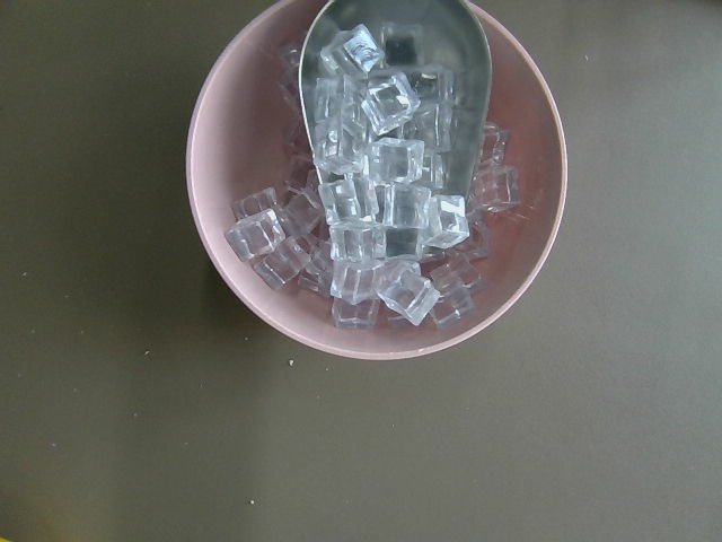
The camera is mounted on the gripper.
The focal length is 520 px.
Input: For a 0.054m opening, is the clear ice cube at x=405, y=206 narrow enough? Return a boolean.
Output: true
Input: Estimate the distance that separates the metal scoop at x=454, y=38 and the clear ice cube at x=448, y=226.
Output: roughly 0.097m
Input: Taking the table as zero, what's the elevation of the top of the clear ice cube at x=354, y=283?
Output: roughly 0.081m
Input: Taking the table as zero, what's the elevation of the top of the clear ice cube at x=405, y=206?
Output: roughly 0.099m
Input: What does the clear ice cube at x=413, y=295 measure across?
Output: roughly 0.023m
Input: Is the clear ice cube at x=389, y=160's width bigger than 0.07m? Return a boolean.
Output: false
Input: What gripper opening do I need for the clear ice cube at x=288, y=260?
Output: roughly 0.019m
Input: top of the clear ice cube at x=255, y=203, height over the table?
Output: roughly 0.055m
